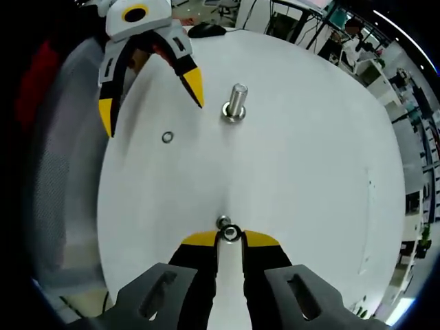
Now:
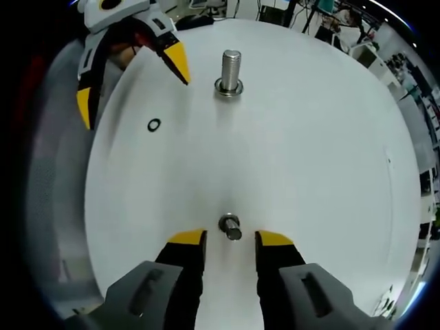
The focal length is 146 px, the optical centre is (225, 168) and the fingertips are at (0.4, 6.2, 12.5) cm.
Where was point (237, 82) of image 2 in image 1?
[241, 109]
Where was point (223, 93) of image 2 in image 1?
[228, 118]
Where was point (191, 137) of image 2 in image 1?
[199, 152]
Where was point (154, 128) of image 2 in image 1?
[168, 140]
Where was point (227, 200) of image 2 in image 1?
[224, 206]
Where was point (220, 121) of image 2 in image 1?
[225, 141]
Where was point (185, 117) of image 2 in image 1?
[196, 134]
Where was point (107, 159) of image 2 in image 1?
[122, 163]
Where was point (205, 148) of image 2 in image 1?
[211, 163]
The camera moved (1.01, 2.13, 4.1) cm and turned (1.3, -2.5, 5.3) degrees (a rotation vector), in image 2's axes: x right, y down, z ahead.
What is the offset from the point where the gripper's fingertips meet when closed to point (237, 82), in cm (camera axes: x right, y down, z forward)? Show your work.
In image 1: (241, 109)
Lens distortion: too large to triangulate
Depth ≈ 15.5 cm
Right of the camera ≈ 1.5 cm
Down from the camera ≈ -10.4 cm
Offset = (right, down, depth) − fingertips = (1.5, -10.4, 15.5) − (0.4, 6.2, 12.5) = (1.1, -16.6, 3.0) cm
Would closing now pinch that exact spot? no
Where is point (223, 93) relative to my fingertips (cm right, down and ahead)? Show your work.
In image 1: (228, 118)
Lens distortion: too large to triangulate
Depth ≈ 16.1 cm
Right of the camera ≈ -0.3 cm
Down from the camera ≈ -9.0 cm
Offset = (right, down, depth) − fingertips = (-0.3, -9.0, 16.1) − (0.4, 6.2, 12.5) = (-0.7, -15.2, 3.6) cm
Would closing now pinch that exact spot? no
